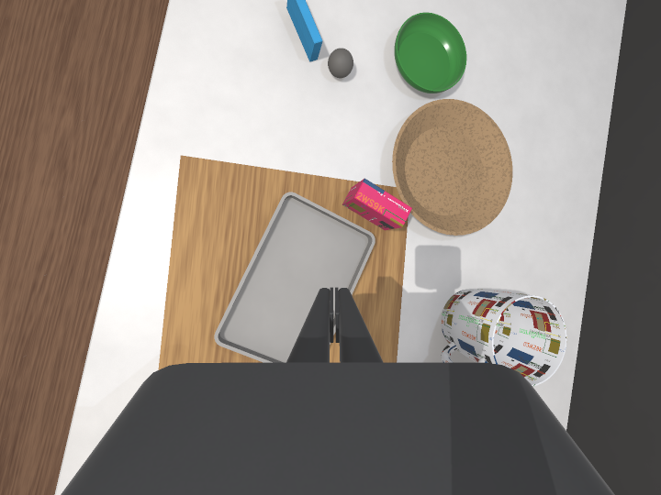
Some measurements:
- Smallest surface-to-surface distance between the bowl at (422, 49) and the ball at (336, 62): 5cm
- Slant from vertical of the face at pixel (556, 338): 0 degrees
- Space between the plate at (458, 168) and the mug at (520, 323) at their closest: 7cm
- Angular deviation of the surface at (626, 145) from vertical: 0 degrees
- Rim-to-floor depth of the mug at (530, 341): 9cm
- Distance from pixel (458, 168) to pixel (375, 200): 15cm
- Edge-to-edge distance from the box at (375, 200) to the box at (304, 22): 16cm
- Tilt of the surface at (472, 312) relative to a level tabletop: 88 degrees
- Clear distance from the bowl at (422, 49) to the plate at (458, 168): 1cm
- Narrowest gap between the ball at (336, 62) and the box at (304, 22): 1cm
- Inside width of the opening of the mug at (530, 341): 9cm
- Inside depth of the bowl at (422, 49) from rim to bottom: 2cm
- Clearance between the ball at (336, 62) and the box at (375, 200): 13cm
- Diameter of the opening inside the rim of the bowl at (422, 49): 9cm
